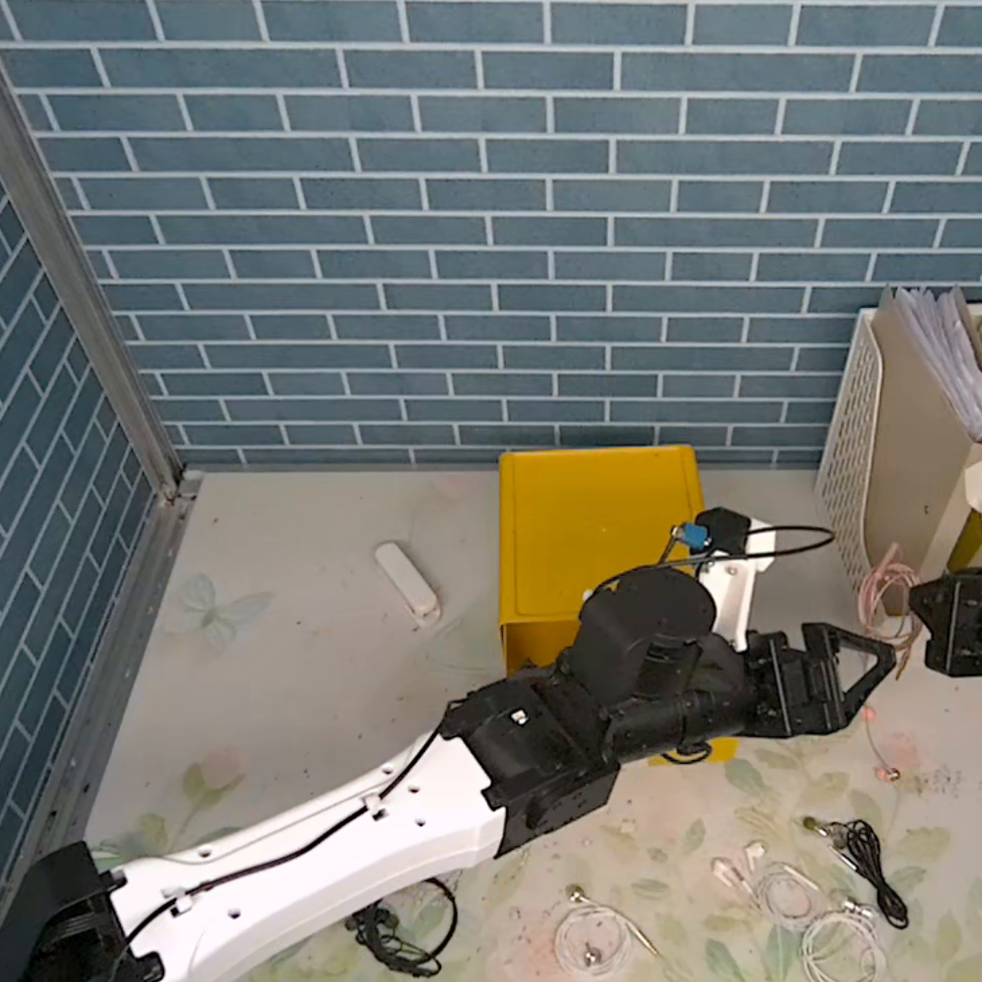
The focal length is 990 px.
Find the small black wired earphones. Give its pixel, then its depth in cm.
(856, 840), 92.2 cm
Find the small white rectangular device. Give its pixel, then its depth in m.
(414, 588), 1.083 m
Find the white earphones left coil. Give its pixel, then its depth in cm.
(589, 938), 86.6 cm
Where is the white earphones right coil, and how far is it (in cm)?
(842, 951), 85.8 cm
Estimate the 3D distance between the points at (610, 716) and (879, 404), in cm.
57.0
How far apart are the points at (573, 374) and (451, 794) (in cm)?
73.5
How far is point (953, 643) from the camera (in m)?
0.620
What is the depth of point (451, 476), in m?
1.243
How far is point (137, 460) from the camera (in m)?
1.226
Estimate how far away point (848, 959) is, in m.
0.858
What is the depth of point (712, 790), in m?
0.967
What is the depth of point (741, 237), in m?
1.026
